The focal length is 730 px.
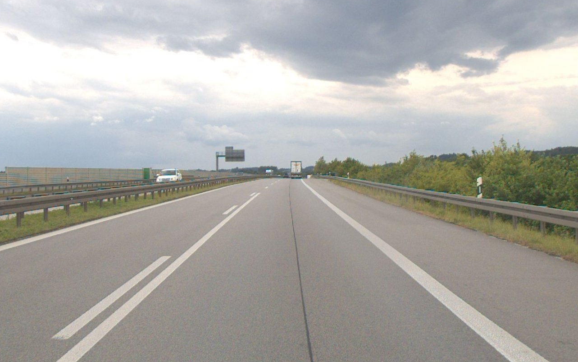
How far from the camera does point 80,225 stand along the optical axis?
1940 centimetres

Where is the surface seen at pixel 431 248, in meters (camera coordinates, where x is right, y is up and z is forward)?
(2.81, -1.26, 14.33)

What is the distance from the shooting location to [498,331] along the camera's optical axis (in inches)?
279

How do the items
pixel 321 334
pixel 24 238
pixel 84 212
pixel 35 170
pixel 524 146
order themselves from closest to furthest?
pixel 321 334 → pixel 24 238 → pixel 84 212 → pixel 524 146 → pixel 35 170

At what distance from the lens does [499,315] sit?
784 centimetres

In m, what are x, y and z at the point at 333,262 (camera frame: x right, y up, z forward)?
(0.74, -1.29, 12.11)

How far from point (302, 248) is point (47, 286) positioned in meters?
5.81

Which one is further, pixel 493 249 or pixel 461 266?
pixel 493 249

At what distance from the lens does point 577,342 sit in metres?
6.55

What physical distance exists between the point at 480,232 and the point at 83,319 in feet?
41.6

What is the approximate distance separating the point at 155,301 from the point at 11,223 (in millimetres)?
12136

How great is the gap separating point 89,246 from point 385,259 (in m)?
5.85

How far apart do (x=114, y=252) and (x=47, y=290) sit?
4.27 m

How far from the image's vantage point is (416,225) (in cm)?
2024

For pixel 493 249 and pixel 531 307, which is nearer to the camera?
pixel 531 307

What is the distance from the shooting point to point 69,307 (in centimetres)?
805

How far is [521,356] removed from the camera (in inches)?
241

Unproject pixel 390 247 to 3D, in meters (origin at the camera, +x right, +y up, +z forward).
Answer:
(2.01, -1.26, 14.45)

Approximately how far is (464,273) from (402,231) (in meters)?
7.43

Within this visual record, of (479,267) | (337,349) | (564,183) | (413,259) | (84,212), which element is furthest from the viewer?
(564,183)

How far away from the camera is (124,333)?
6.77 metres

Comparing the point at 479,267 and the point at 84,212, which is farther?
the point at 84,212

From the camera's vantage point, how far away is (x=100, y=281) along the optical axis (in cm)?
984
